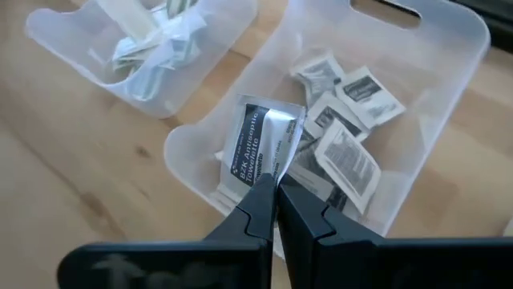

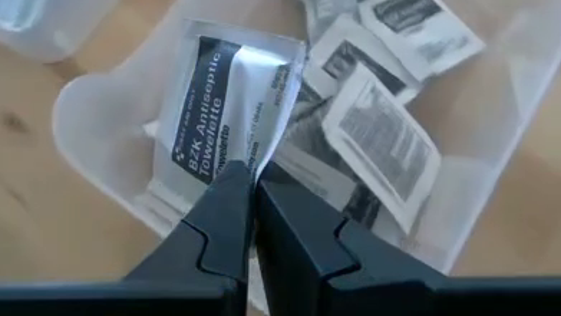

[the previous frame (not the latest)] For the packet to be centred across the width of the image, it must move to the left.
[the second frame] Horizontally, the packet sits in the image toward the right.
